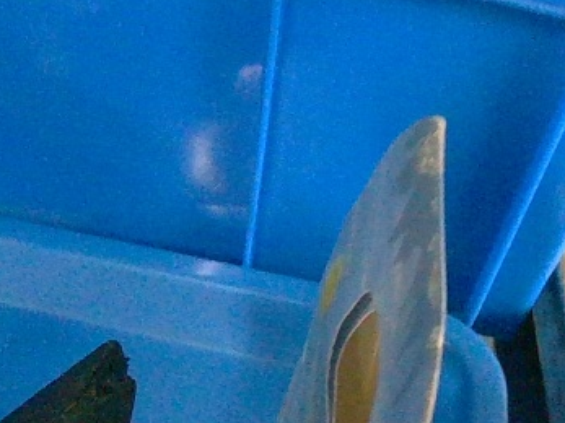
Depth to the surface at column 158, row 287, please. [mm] It's roughly 274 mm from the lens.
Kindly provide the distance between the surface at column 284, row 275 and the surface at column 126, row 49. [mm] About 110 mm.
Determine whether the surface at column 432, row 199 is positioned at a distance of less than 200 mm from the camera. yes
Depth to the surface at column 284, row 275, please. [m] 0.275 m from the camera.
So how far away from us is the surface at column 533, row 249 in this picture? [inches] Looks like 9.8 in.
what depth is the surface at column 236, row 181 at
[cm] Roughly 25.1 cm from the viewpoint.
